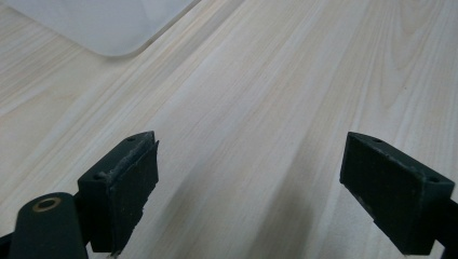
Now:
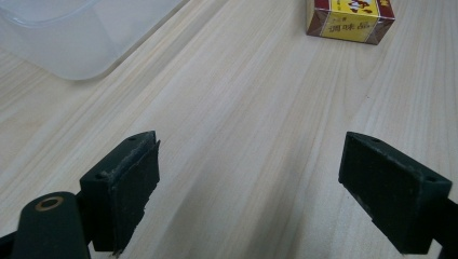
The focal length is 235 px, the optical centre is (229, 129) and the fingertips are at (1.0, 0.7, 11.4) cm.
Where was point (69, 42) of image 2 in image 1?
[110, 14]
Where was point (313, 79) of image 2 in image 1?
[349, 67]
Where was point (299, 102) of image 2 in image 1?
[334, 89]
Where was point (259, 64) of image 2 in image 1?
[293, 49]
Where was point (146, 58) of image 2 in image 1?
[178, 39]
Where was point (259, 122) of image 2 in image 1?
[294, 107]
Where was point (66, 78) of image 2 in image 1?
[100, 53]
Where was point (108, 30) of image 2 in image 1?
[146, 6]
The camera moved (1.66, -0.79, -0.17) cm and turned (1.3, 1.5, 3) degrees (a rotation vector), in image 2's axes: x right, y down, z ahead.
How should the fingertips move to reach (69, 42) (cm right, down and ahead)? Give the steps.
In image 1: (110, 14)
Lens distortion: small
Without the rotation = (110, 14) rotated by (-1.3, -1.5, -3) degrees = (98, 26)
Parallax in x = 98 - 69 = 29 px
Pixels from centre = 98 - 229 = -131 px
Depth = (focal length * move right - pixels from centre * move ahead) / parallax = (235 * 1.66 - (-131) * (-0.17)) / 29 = (390.1 - 22.27) / 29 = 367.83 / 29 = 12.7 cm
Right of the camera = (x - centre x) * depth / focal length = (69 - 229) * 12.7 / 235 = -8.6 cm
Down from the camera = (y - centre y) * depth / focal length = (42 - 129) * 12.7 / 235 = -4.7 cm
From the fingertips = (right, down, depth) - fingertips = (-8.6, -4.7, 12.7) - (1.0, 0.7, 11.4) = (-9.6, -5.4, 1.3) cm
If I closed now, would that point be between the fingertips? no
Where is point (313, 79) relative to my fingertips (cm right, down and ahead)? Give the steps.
In image 1: (349, 67)
Lens distortion: small
Without the rotation = (349, 67) rotated by (-1.3, -1.5, -3) degrees = (337, 68)
Parallax in x = 337 - 313 = 24 px
Pixels from centre = 337 - 229 = 108 px
Depth = (focal length * move right - pixels from centre * move ahead) / parallax = (235 * 1.66 - 108 * (-0.17)) / 24 = (390.1 - (-18.36)) / 24 = 408.46 / 24 = 17.0 cm
Right of the camera = (x - centre x) * depth / focal length = (313 - 229) * 17.0 / 235 = 6.1 cm
Down from the camera = (y - centre y) * depth / focal length = (79 - 129) * 17.0 / 235 = -3.6 cm
From the fingertips = (right, down, depth) - fingertips = (6.1, -3.6, 17.0) - (1.0, 0.7, 11.4) = (5.1, -4.3, 5.6) cm
If I closed now, would that point be between the fingertips? no
